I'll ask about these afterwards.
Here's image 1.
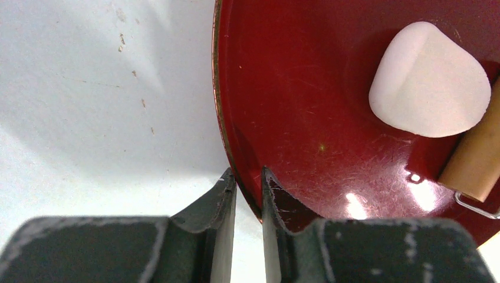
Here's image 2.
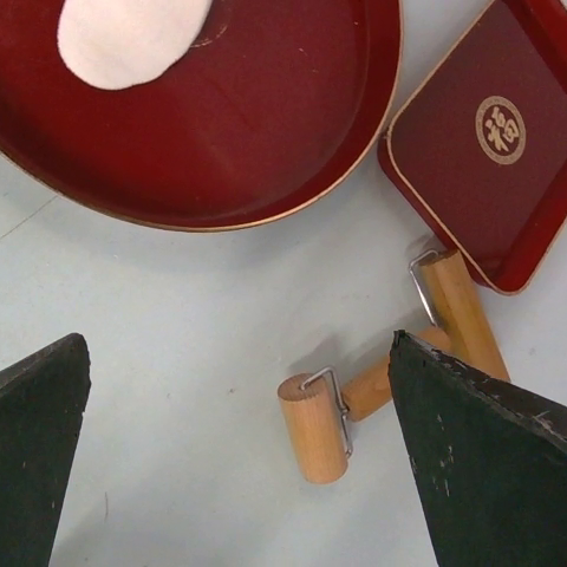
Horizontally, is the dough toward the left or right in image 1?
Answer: right
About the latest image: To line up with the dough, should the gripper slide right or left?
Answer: left
